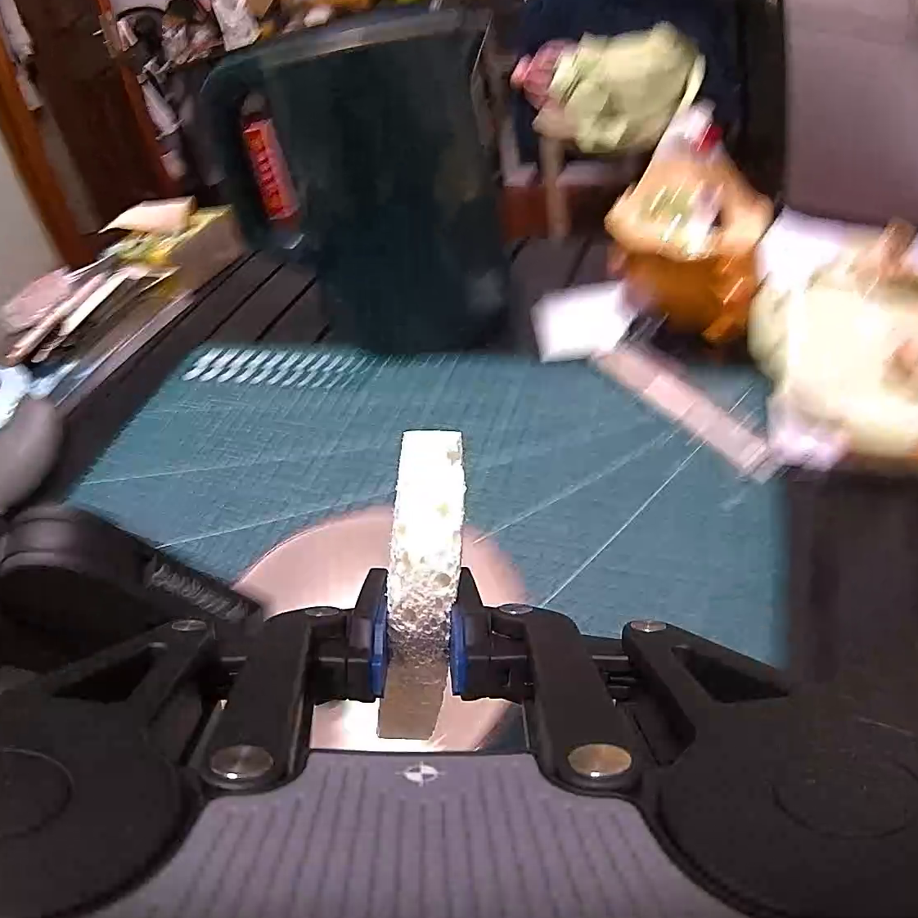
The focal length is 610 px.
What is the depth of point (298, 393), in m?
0.388
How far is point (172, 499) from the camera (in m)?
0.335
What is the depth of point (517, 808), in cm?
4.8
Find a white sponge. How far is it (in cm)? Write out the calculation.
Pixel: (425, 517)
Edges: (387, 582), (457, 586)
Size in pixels = √((457 − 387)² + (586 − 582)²) = 70 px
Physical size ≈ 1.3 cm
Distance from the camera = focal length × physical size / size in pixels = 610 × 1.3 / 70 = 11.3 cm
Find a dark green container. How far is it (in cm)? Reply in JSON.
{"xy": [372, 198], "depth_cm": 36.5}
